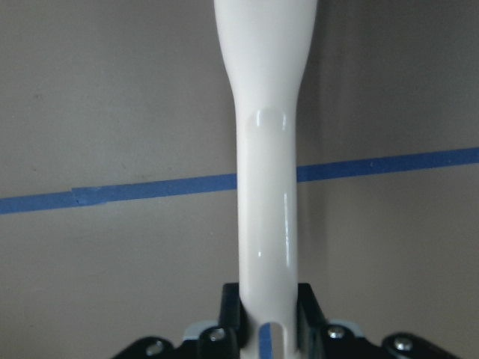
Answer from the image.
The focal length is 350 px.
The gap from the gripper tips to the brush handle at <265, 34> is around 11.8 cm.
